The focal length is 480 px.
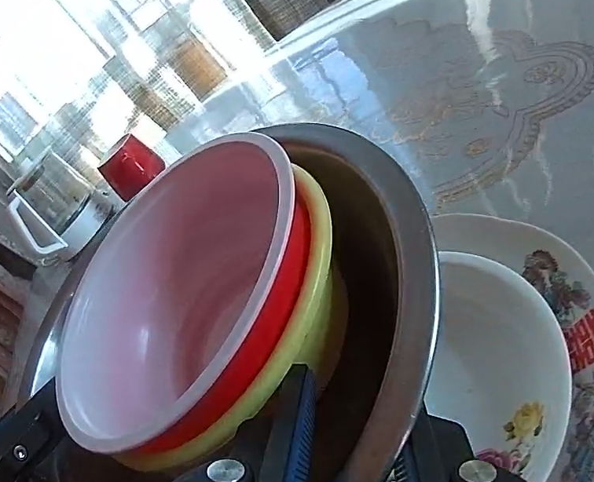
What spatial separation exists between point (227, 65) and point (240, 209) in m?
1.11

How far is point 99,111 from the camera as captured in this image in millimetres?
1135

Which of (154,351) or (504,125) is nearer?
(154,351)

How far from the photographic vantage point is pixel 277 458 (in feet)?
0.28

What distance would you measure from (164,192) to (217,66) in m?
1.10

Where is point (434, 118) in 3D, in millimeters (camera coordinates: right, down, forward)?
(114, -104, 384)

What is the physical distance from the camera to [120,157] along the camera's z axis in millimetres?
694

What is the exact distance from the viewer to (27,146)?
119.2cm

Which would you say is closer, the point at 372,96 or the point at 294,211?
the point at 294,211

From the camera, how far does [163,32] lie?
112.7 centimetres

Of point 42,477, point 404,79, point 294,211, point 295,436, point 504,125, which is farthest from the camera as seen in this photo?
point 404,79

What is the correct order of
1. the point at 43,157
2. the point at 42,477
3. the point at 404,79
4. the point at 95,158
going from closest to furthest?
the point at 42,477
the point at 404,79
the point at 43,157
the point at 95,158

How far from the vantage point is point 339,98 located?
533 mm

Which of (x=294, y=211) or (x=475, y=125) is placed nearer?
(x=294, y=211)

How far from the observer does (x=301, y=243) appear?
0.399 ft

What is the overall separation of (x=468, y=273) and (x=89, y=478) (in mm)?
185

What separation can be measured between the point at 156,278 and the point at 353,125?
1.055 feet

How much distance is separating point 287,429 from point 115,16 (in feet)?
4.17

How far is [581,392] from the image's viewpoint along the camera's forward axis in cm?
14.2

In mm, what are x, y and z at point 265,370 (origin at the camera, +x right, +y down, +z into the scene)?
(-8, 31, 112)

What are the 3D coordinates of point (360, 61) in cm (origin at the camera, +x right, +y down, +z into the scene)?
(7.7, -22.8, 57.9)

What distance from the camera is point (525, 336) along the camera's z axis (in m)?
0.18

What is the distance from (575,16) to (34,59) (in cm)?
139.8
